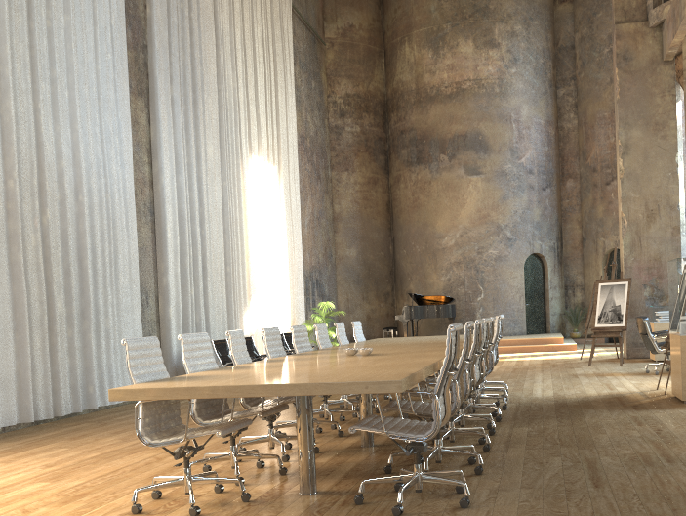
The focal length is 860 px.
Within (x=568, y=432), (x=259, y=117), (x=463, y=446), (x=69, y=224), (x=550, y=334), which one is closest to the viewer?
(x=463, y=446)

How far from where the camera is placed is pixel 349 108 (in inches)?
997

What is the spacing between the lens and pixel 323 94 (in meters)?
24.7

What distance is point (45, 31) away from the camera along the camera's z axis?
10.6 metres

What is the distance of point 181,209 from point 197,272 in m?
1.09

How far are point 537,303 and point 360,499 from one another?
65.7 feet

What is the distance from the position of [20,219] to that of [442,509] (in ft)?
22.0

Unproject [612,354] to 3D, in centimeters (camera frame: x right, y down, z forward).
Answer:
(586, 208, 1832)

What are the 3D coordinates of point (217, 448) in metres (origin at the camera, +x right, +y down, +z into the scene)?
(-1.10, 1.65, 7.40)

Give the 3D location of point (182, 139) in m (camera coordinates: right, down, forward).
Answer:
(-2.58, -1.90, 14.32)

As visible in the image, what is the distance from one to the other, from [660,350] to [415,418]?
546cm

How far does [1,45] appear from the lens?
9.72m

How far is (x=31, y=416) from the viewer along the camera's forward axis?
948 cm

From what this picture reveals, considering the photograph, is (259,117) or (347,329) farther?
(347,329)

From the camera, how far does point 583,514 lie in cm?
432

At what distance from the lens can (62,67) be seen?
1099 centimetres

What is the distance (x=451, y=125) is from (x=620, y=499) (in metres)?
20.1

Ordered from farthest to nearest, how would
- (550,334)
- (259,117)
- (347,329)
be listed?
(347,329)
(550,334)
(259,117)

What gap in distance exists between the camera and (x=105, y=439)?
330 inches

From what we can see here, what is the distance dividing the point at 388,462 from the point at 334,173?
1962 centimetres

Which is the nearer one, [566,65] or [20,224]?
[20,224]

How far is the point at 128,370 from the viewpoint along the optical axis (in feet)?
16.5

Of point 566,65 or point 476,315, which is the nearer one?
point 476,315
